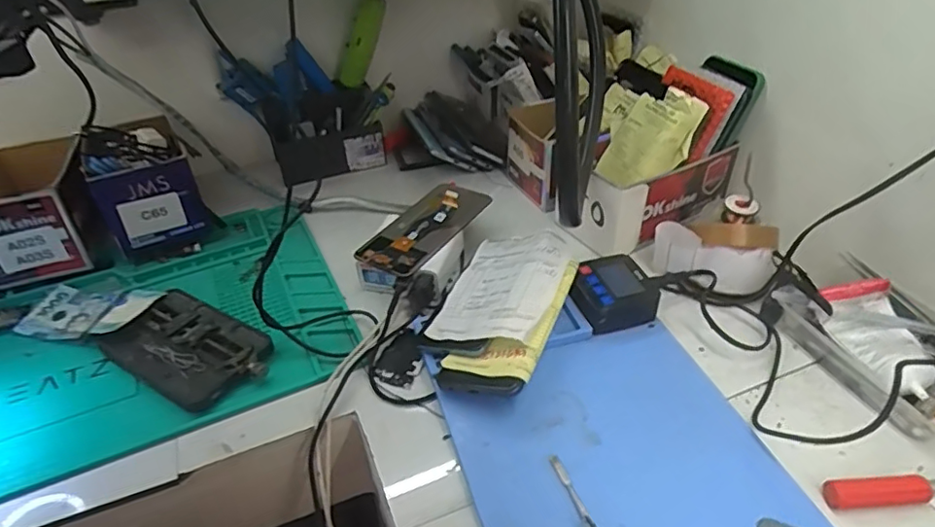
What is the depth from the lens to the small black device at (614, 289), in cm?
55.1
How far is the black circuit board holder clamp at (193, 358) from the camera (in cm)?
52.9
